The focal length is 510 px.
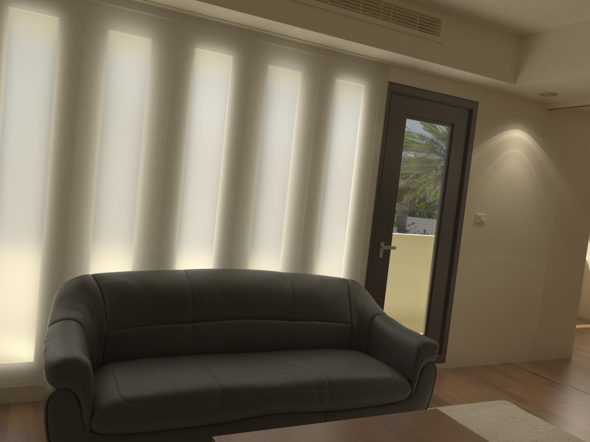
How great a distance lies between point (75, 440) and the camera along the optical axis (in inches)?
93.2

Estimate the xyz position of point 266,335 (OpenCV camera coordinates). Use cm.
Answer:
(-19, 76, 339)

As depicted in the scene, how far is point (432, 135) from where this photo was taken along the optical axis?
449cm

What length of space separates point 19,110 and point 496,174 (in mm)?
3950

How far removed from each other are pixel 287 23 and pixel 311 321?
203 cm

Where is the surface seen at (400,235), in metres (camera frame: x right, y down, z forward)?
(0.92, 0.12, 4.45)

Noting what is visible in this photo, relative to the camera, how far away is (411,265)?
178 inches

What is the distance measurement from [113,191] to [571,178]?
4480mm

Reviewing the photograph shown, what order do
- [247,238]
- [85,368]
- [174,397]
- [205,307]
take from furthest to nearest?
[247,238]
[205,307]
[174,397]
[85,368]

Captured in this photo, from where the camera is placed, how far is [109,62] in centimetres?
321

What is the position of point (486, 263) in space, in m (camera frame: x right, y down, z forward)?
(1.82, 0.41, 4.86)

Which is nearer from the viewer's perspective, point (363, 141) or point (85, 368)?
point (85, 368)

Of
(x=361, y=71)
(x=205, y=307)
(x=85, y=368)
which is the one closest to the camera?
(x=85, y=368)

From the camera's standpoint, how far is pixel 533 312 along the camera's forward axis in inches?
206

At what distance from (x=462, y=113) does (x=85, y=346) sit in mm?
3606

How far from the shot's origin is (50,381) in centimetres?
231

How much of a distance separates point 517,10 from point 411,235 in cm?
193

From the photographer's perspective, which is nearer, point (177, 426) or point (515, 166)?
point (177, 426)

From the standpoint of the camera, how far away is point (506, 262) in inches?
196

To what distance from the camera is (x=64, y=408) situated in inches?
91.9

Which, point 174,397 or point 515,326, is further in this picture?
point 515,326

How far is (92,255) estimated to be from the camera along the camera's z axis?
3287 mm

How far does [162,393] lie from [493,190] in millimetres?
3572
